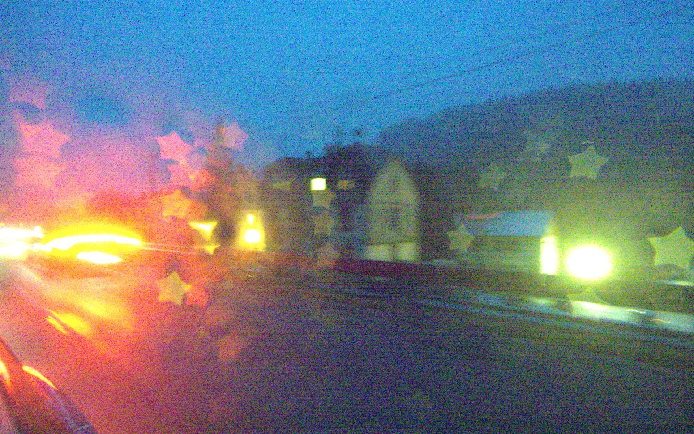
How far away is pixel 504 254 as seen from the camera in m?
41.0

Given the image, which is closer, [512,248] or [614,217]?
[512,248]

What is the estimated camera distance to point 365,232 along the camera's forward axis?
27912 mm

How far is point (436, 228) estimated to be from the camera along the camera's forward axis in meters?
33.4

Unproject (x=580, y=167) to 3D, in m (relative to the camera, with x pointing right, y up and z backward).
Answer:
(45.93, 9.09, -69.35)

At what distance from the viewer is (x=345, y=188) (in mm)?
29134

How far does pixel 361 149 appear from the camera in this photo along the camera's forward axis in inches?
1191

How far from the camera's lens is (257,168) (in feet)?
9.07

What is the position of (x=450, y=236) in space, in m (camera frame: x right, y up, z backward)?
(10.23, -1.88, -33.81)

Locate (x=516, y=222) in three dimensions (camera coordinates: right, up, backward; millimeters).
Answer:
(20629, -781, -42575)

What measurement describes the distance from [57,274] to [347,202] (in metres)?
22.0

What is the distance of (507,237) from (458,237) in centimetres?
775

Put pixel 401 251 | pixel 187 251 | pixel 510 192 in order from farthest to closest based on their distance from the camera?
1. pixel 510 192
2. pixel 401 251
3. pixel 187 251

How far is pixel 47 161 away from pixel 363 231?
24.8 meters

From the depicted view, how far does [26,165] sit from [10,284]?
8.07 m

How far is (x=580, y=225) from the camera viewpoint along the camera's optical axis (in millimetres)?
67068

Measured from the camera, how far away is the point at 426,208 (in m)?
33.8

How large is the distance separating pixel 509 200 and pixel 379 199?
40.1 ft

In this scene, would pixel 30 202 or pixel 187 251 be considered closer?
pixel 187 251

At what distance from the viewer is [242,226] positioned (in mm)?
46710

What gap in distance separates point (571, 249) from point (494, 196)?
46025 millimetres

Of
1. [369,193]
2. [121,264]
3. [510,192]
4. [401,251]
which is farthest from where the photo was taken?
[510,192]

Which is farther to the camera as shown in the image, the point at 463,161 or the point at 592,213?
the point at 592,213
